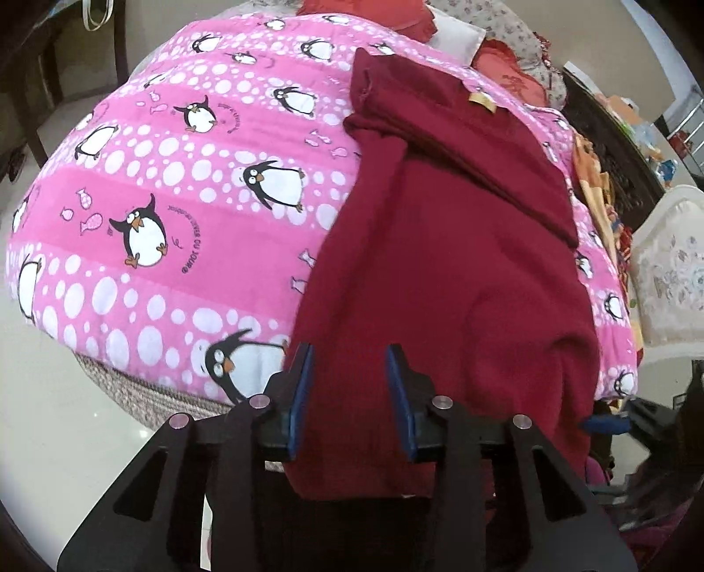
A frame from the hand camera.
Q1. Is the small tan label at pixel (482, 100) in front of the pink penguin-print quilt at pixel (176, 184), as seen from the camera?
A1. no

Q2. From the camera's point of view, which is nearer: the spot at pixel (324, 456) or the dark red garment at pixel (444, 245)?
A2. the spot at pixel (324, 456)

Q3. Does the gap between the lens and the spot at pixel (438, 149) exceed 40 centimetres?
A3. no

